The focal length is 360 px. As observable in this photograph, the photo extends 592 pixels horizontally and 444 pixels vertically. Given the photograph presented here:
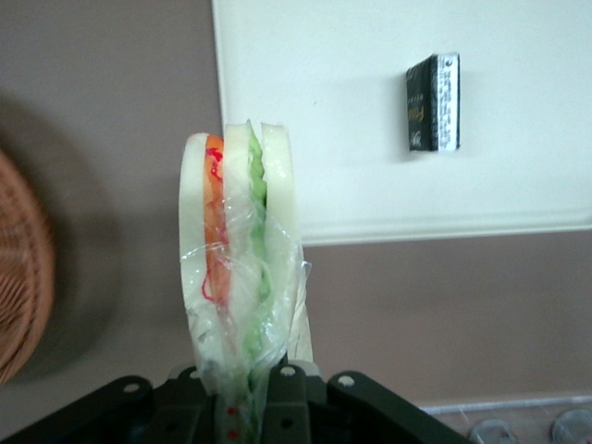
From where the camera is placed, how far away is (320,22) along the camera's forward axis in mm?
311

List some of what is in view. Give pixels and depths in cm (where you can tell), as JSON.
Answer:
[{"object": "reddish-brown wicker basket", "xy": [18, 277], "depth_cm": 33.2}, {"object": "clear-wrapped sandwich", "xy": [243, 250]}, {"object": "small dark packet", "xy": [431, 102], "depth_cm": 27.8}, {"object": "cream tray", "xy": [314, 93], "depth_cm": 32.4}]

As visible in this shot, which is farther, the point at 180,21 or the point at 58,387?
the point at 58,387

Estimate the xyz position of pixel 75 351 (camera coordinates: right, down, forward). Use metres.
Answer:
(-0.230, 0.129, 0.368)

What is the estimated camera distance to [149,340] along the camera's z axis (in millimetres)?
369

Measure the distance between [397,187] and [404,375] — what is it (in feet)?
0.677

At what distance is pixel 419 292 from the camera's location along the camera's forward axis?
37.1cm

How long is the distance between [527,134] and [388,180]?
0.454 ft

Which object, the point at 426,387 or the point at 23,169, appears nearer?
the point at 23,169

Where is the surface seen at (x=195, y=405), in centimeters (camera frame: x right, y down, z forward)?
(-2.7, 4.8, 9.5)

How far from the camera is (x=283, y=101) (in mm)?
324

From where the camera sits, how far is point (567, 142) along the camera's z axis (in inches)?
13.46

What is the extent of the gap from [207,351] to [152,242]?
24.9 centimetres

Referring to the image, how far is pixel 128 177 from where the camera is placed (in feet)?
1.092

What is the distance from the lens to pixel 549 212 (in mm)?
357

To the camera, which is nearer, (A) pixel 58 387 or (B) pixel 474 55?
(B) pixel 474 55

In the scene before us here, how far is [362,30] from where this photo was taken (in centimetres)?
31.4

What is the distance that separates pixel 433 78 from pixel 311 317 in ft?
0.812
